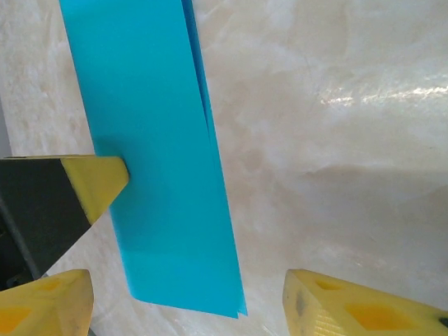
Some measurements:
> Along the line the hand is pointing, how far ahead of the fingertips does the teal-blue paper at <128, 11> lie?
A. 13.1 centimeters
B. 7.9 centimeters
A
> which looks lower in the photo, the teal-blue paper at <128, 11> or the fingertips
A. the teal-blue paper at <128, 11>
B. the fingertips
B
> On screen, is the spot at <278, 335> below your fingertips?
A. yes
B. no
A
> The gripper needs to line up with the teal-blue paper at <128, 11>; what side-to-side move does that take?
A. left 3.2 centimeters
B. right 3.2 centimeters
A
